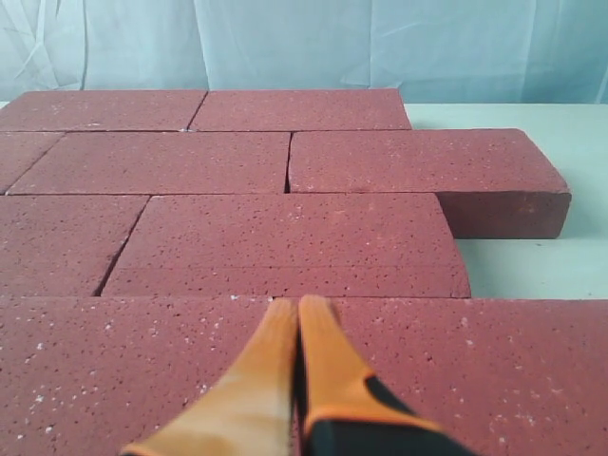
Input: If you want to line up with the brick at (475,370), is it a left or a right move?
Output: Right
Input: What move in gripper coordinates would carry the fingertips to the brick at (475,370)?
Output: Right by 9.3cm, down by 9.5cm, forward by 10.1cm
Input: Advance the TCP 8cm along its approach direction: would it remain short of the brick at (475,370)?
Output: Yes
